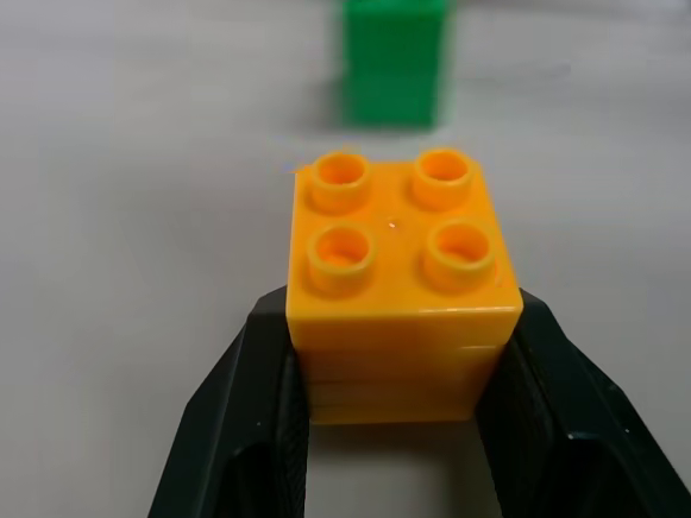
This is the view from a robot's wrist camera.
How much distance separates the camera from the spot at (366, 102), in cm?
14.4 cm.
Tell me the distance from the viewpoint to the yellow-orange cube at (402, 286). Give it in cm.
6.7 cm.
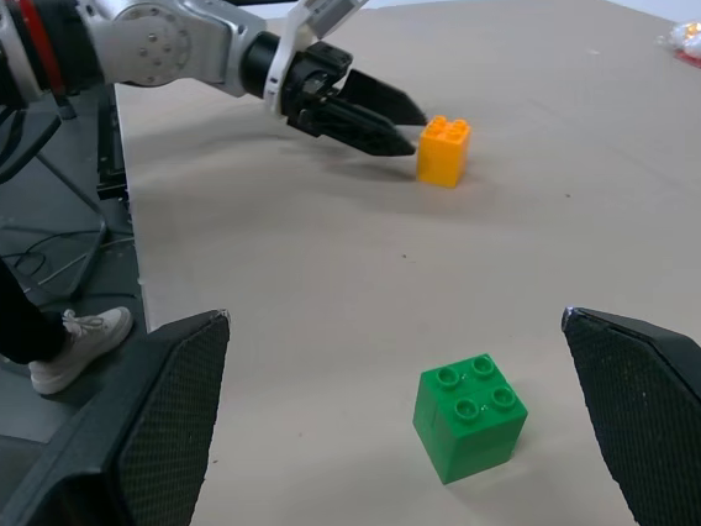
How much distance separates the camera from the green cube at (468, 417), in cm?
17.2 cm.
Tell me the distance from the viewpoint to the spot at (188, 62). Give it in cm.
34.2 cm.
